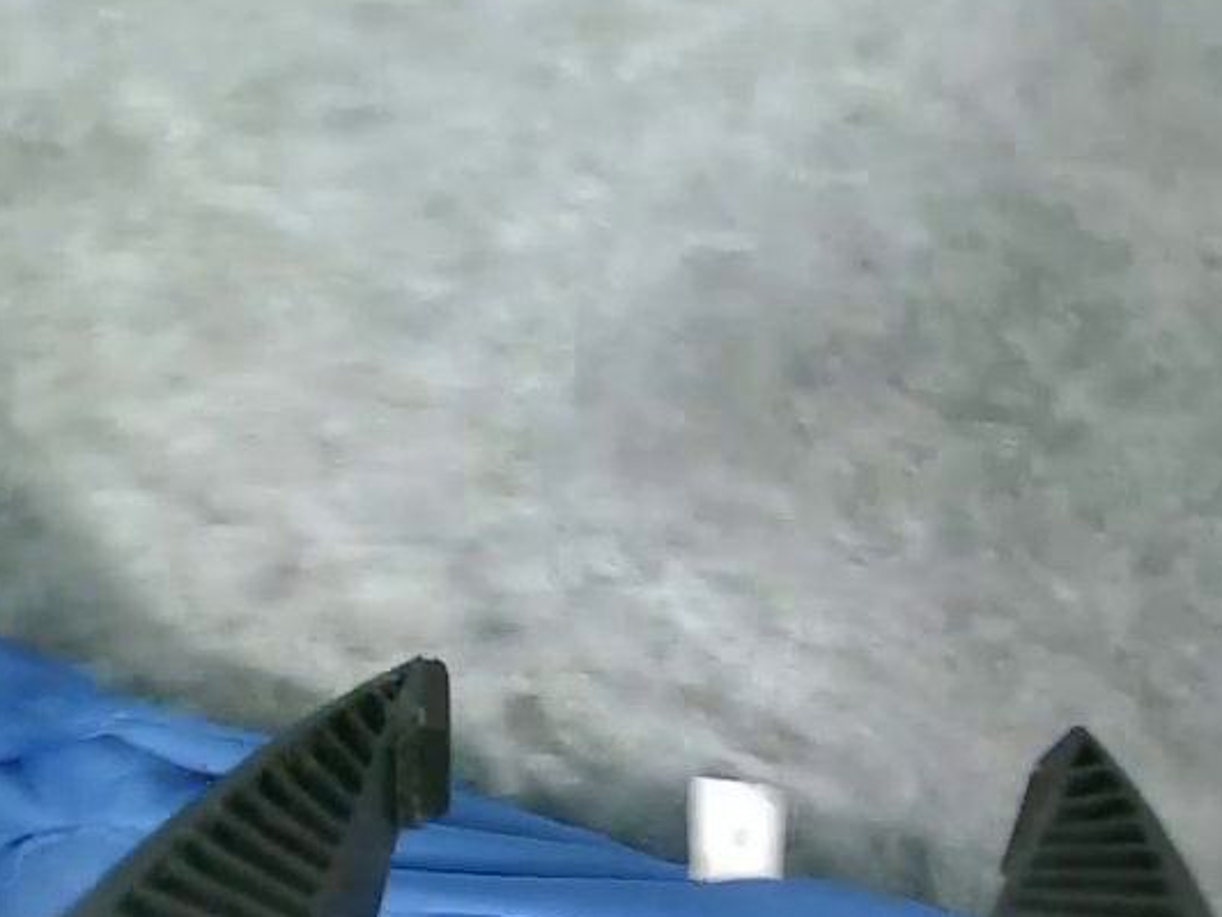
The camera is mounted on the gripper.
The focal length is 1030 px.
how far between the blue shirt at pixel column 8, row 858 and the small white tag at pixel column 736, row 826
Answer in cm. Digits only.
12.5
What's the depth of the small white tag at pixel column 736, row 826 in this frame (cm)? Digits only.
18.6
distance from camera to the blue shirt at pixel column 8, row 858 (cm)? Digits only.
17.3
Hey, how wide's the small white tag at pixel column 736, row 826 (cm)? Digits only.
1.7
